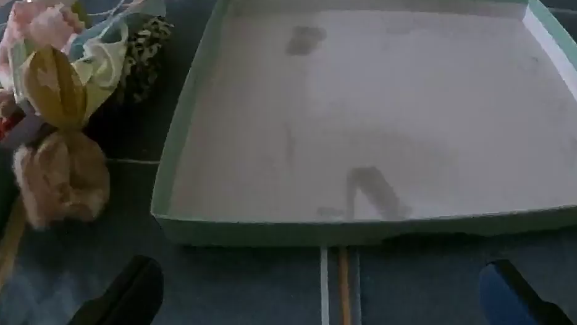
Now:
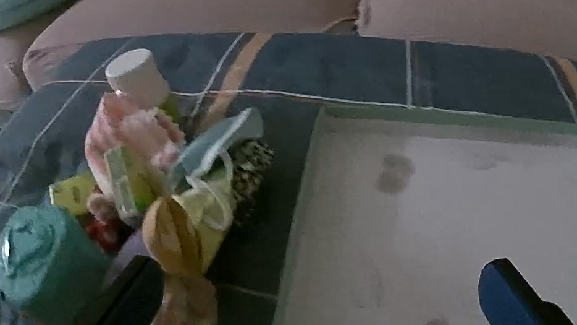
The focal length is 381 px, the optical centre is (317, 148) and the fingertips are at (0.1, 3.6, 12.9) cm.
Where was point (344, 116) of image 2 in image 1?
out of view
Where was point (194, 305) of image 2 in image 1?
[81, 173]
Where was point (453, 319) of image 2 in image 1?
[384, 167]
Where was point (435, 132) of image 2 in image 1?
[347, 3]
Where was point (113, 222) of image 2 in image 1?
[13, 116]
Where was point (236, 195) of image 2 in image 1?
[130, 59]
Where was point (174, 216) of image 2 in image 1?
[56, 60]
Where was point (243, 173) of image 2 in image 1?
[139, 38]
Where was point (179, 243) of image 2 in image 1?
[59, 86]
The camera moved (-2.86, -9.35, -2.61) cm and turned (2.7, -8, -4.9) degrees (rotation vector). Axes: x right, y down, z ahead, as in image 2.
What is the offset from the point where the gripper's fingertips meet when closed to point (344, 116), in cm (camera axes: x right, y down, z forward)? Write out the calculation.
Same point in image 1: out of view, so can't triangulate
Estimated depth: about 35.3 cm
Right of the camera = (x - centre x) * depth / focal length = (344 - 317) * 35.3 / 381 = 2.5 cm
Down from the camera = (y - centre y) * depth / focal length = (116 - 148) * 35.3 / 381 = -3.0 cm
Offset = (right, down, depth) - fingertips = (2.5, -3.0, 35.3) - (0.1, 3.6, 12.9) = (2.4, -6.6, 22.4) cm
Would closing now pinch that exact spot? no
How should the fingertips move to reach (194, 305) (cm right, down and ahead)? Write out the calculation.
Same point in image 1: (81, 173)
Lens distortion: too large to triangulate
Estimated depth: about 23.0 cm
Right of the camera: about -8.2 cm
Down from the camera: about 10.5 cm
Offset = (right, down, depth) - fingertips = (-8.2, 10.5, 23.0) - (0.1, 3.6, 12.9) = (-8.3, 6.9, 10.1) cm
Would closing now pinch that exact spot? no
